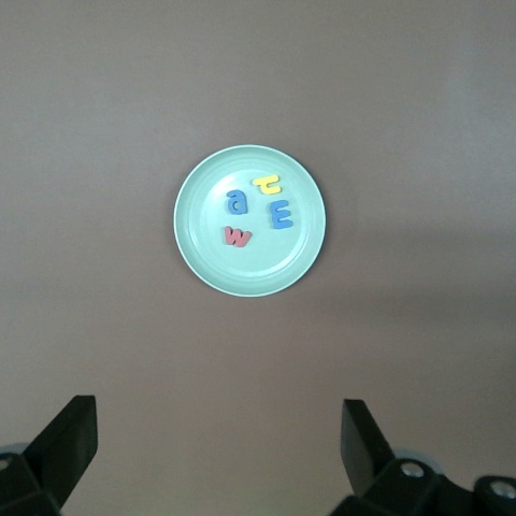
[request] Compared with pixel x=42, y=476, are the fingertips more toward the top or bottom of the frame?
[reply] top
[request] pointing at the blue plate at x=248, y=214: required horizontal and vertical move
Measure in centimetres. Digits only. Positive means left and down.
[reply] -1.3, -9.2
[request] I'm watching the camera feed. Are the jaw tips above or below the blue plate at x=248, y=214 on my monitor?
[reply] below
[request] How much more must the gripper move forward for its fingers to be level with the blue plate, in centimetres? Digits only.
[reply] 41.1
